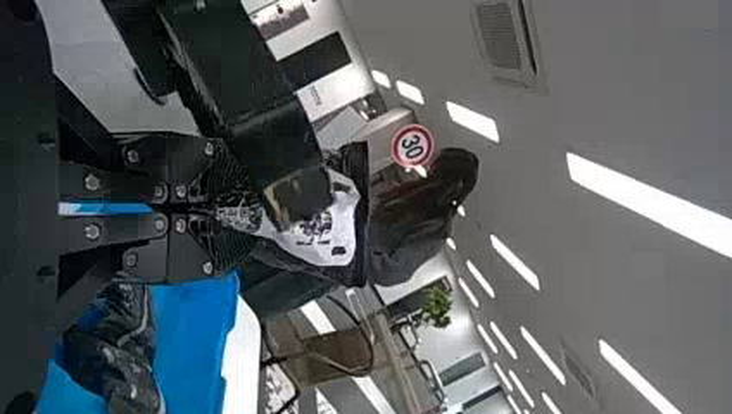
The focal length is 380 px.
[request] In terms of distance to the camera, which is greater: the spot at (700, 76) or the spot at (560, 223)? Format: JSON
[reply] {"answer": "spot at (560, 223)"}
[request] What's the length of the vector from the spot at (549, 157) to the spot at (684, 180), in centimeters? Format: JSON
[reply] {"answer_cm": 136}
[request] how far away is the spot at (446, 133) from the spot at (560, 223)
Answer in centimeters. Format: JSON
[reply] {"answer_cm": 258}
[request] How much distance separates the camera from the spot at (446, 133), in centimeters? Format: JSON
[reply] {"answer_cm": 593}
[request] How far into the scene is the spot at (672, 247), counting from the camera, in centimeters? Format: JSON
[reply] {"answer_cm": 254}
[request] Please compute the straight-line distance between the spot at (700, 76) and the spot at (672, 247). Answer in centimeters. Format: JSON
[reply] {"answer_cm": 127}
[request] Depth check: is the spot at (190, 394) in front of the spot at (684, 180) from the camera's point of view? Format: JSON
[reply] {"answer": true}
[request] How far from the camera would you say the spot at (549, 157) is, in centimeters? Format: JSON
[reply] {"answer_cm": 345}
